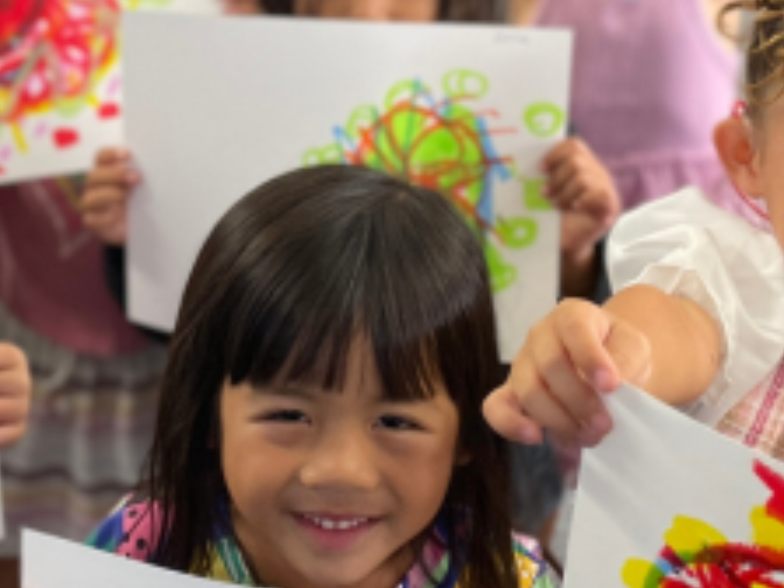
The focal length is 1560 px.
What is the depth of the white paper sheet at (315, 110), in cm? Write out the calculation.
Edges: (127, 215), (562, 215)
Physical size ≈ 35.0 cm
Apparent size = 562 - 127 = 435 px
Distance = focal length * physical size / apparent size = 1560 * 35.0 / 435 = 125.5 cm
